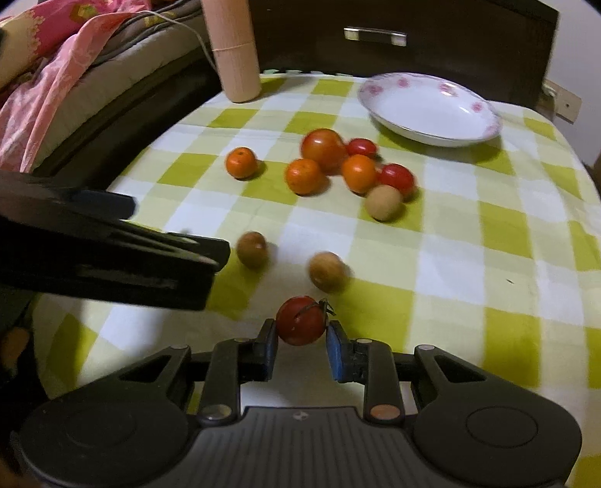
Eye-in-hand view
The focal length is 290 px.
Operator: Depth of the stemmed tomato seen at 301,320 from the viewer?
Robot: 13 cm
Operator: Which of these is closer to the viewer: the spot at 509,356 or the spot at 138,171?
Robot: The spot at 509,356
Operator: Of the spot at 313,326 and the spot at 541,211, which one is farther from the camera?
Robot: The spot at 541,211
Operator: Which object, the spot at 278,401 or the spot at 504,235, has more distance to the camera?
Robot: The spot at 504,235
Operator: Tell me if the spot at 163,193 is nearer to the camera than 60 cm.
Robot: Yep
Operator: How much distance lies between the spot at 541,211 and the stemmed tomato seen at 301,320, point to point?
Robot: 27 cm
